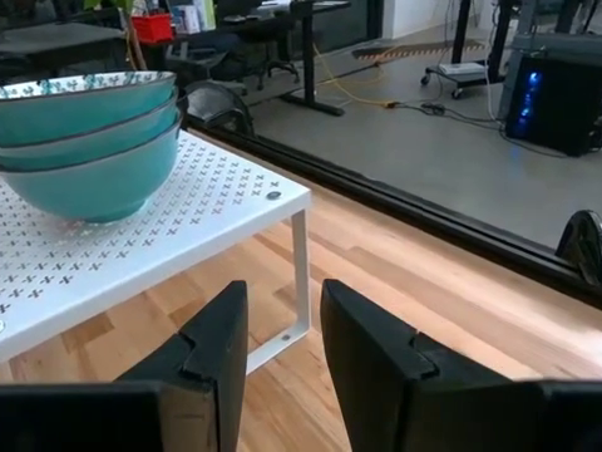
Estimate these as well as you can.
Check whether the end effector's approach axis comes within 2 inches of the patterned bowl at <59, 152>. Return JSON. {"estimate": false}
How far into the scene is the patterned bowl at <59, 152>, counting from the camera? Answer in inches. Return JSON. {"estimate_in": 7.9}
